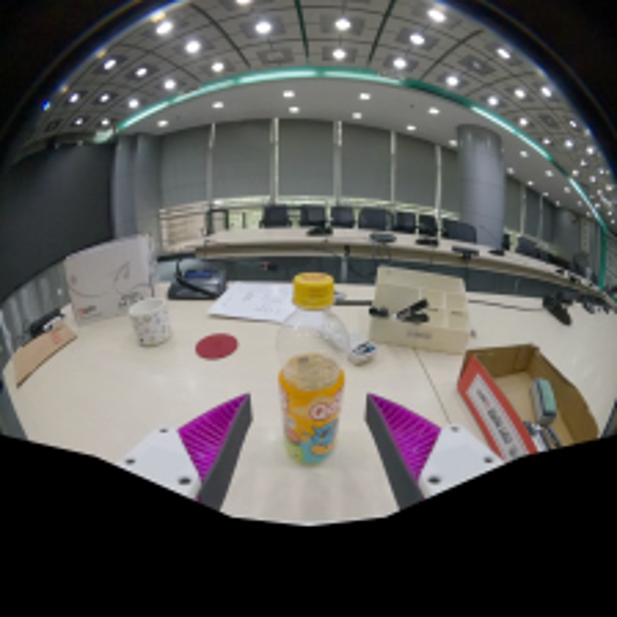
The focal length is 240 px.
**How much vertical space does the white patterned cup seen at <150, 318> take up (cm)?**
Approximately 8.5 cm

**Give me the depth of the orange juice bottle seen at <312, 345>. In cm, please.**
Approximately 17.5 cm

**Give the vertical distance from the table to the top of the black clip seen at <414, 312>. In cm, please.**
Approximately 9.4 cm

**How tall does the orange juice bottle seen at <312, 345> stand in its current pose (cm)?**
Approximately 21.0 cm

